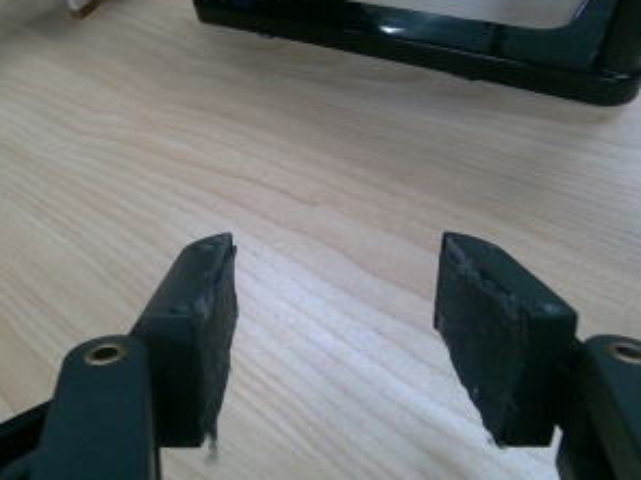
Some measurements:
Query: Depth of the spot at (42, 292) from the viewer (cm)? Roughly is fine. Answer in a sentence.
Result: I'd estimate 21 cm.
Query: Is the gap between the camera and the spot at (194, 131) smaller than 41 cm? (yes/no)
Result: Yes.
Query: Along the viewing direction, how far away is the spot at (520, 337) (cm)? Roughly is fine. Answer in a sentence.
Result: The depth is 7 cm.
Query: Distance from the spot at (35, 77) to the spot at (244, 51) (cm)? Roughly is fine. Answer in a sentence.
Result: It's about 16 cm.
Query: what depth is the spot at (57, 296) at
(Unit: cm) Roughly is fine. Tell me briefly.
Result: Approximately 21 cm.
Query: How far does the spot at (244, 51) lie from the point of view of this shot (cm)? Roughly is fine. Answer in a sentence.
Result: The camera is 29 cm from the spot at (244, 51).
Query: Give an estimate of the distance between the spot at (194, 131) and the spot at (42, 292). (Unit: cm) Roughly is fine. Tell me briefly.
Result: Somewhere around 11 cm.
